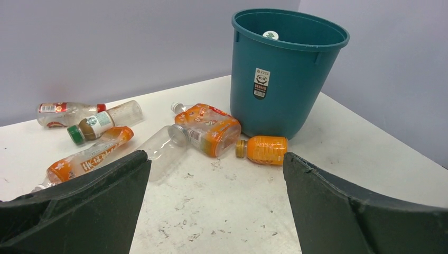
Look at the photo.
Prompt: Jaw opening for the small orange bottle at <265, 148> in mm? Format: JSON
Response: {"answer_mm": 62}

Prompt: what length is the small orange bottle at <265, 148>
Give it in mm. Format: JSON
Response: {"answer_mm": 114}

